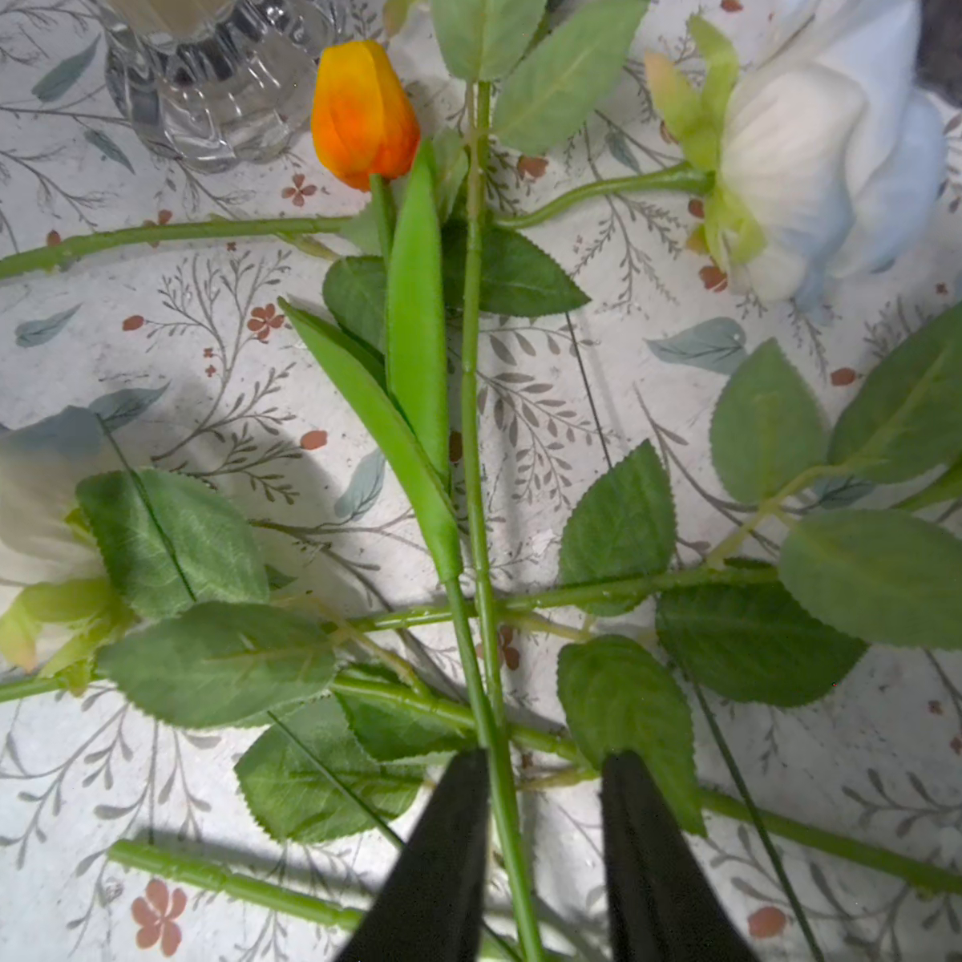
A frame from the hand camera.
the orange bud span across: 3.1 centimetres
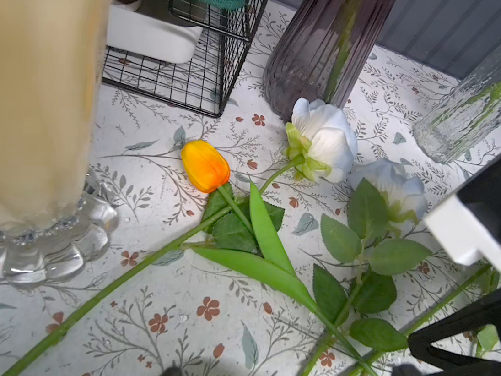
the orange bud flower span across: 3.2 centimetres
